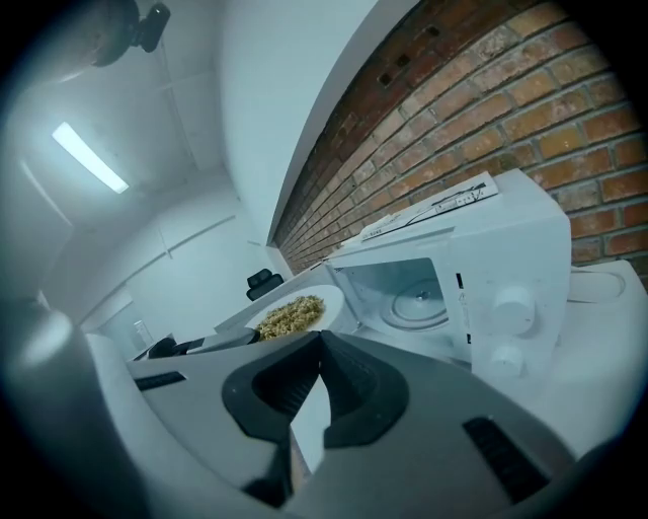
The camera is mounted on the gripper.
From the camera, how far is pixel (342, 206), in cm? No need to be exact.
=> 70
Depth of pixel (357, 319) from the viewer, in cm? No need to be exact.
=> 44
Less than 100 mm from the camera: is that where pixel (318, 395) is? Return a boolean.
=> false
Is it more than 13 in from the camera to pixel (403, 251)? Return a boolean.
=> false
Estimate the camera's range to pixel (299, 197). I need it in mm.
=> 994
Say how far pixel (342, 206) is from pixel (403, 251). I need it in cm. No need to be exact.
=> 56
